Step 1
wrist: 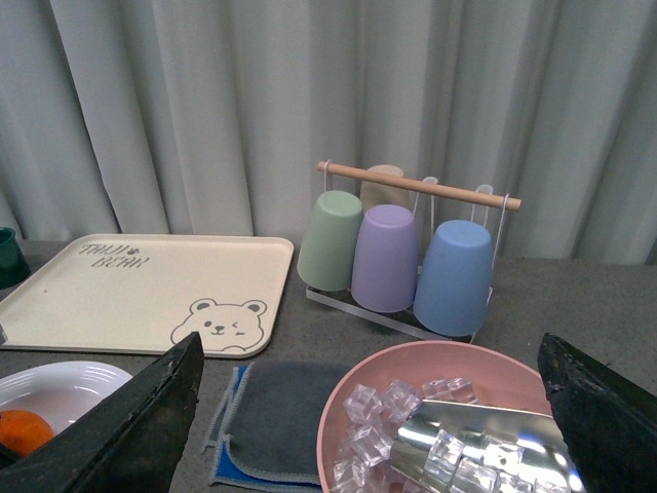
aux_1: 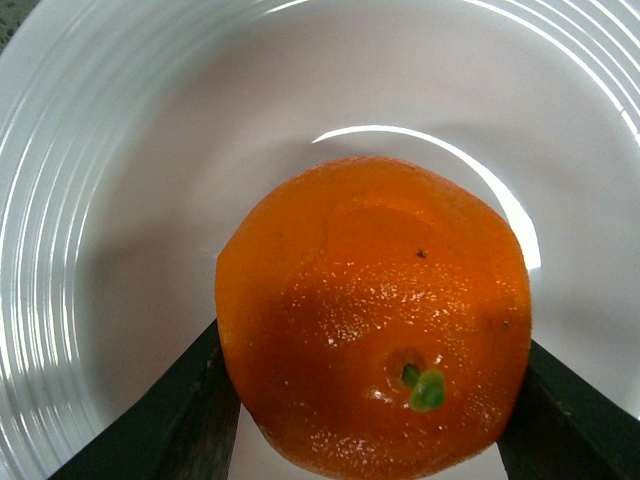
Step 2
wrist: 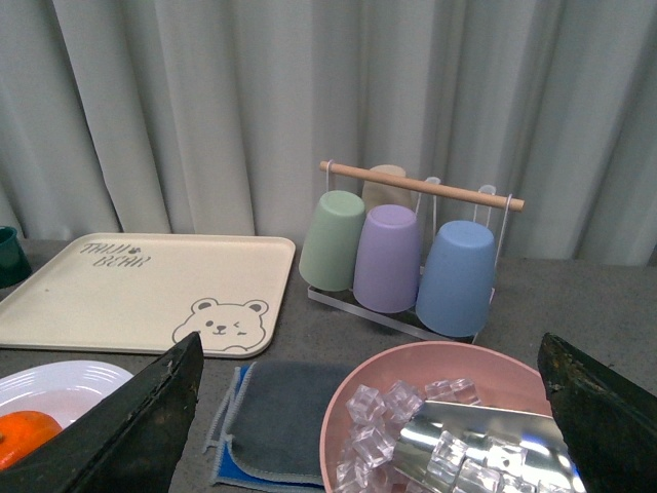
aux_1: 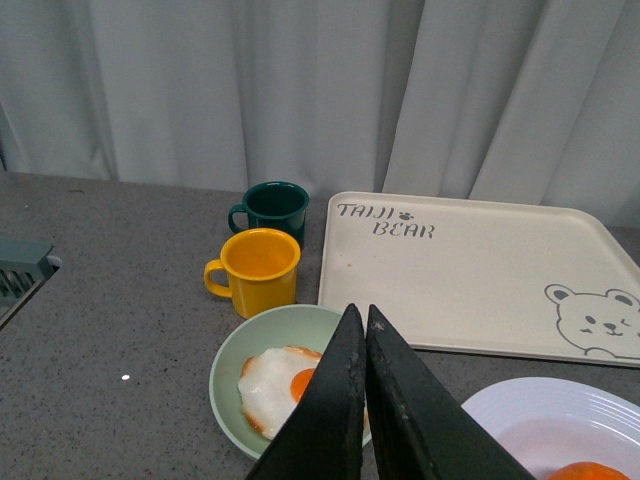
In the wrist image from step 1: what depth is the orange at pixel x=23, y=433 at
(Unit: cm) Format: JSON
{"answer_cm": 33.1}
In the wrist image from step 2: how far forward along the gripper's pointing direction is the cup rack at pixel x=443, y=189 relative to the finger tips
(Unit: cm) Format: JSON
{"answer_cm": 37.2}
